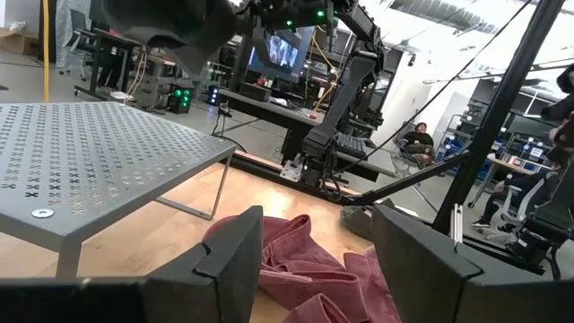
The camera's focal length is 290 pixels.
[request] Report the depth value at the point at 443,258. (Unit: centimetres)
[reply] 6.6
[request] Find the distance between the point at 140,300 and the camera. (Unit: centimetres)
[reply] 3.6
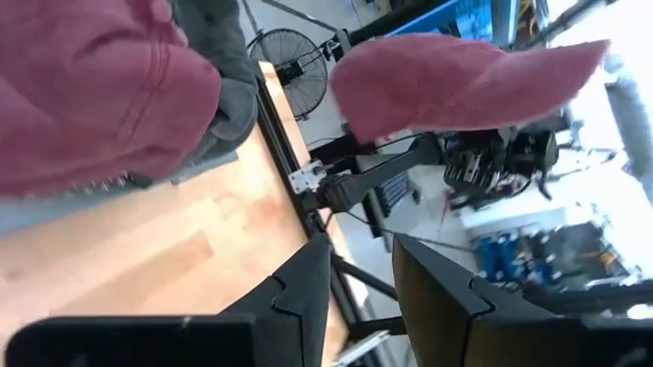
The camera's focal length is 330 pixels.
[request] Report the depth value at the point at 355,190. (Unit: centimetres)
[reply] 77.4
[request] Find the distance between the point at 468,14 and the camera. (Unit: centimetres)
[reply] 111.3
